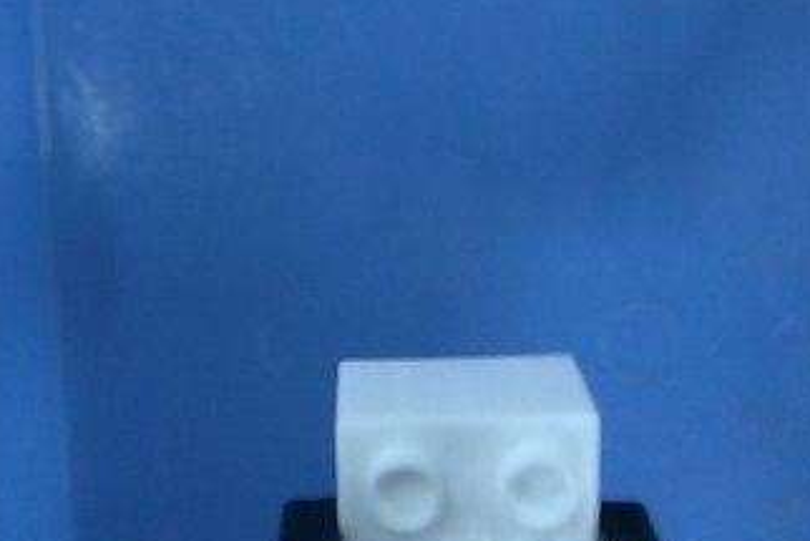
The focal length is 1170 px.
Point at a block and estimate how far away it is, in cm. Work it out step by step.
Location: (466, 456)
Edge pixels: (338, 508), (597, 501)
Size in the image = √((597 - 338)² + (508 - 501)²) = 259 px
Actual size ≈ 3.1 cm
Depth = focal length × actual size / size in the image = 1170 × 3.1 / 259 = 14.0 cm
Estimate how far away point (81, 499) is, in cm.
22.3
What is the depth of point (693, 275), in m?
0.217
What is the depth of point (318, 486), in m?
0.224
